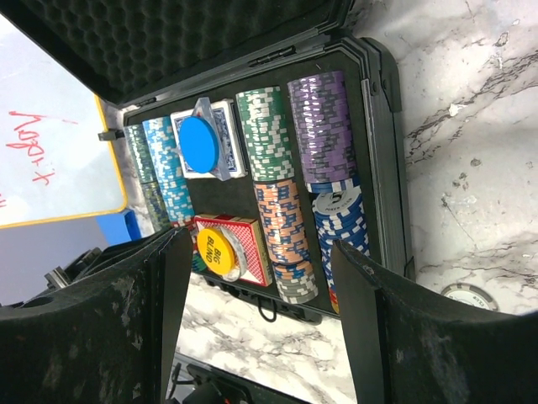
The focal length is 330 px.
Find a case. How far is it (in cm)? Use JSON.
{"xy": [148, 55], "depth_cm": 31.9}
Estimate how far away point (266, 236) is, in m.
0.273
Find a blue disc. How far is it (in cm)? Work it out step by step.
Pixel: (198, 140)
Edge pixels: (196, 117), (202, 172)
Size in the image = √((202 − 196)² + (172 − 117)²) = 55 px
Actual size ≈ 4.8 cm
Depth = focal length × actual size ÷ size in the image = 330 × 4.8 ÷ 55 = 28.8 cm
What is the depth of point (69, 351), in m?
0.062
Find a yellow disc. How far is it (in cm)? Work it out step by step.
Pixel: (215, 248)
Edge pixels: (202, 230), (229, 271)
Size in the image = √((229 − 202)² + (271 − 230)²) = 49 px
Actual size ≈ 4.8 cm
Depth = focal length × actual size ÷ size in the image = 330 × 4.8 ÷ 49 = 32.3 cm
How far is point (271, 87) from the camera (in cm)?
23.3
